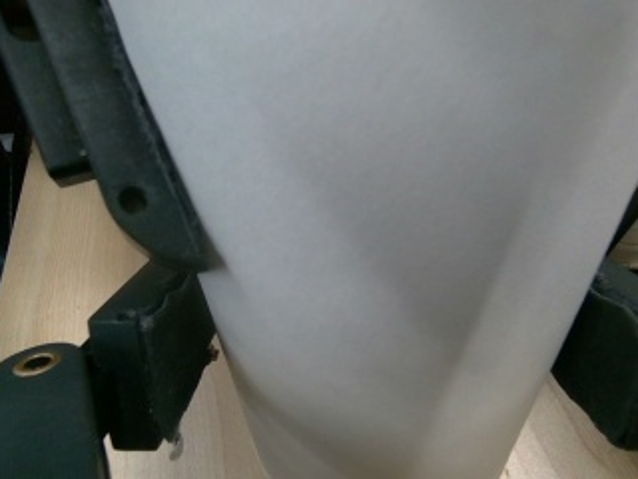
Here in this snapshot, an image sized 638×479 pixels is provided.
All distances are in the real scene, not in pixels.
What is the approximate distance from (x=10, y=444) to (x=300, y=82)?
0.170 ft

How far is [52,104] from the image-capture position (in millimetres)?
65

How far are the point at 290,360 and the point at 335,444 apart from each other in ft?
0.07

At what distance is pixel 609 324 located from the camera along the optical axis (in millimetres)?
69

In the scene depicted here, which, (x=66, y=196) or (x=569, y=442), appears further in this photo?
(x=66, y=196)

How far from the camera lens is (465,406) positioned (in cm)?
6.7

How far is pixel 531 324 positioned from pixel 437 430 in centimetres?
2.4

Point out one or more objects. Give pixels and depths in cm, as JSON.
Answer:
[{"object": "white paper wall", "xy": [393, 230], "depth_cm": 4.7}]

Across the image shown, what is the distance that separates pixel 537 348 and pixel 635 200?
117mm

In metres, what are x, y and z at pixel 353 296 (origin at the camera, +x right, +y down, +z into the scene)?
(0.004, 0.007, 0.053)

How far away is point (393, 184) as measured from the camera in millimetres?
44

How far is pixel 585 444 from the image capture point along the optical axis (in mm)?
160

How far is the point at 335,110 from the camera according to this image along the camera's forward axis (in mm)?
40

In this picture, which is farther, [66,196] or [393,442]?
[66,196]

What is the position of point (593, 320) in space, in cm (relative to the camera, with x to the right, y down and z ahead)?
(4.7, 1.4, 7.2)

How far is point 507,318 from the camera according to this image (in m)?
0.06

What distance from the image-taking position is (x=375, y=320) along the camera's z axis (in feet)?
0.18

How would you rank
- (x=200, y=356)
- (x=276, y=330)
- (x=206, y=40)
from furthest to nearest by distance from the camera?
1. (x=200, y=356)
2. (x=276, y=330)
3. (x=206, y=40)
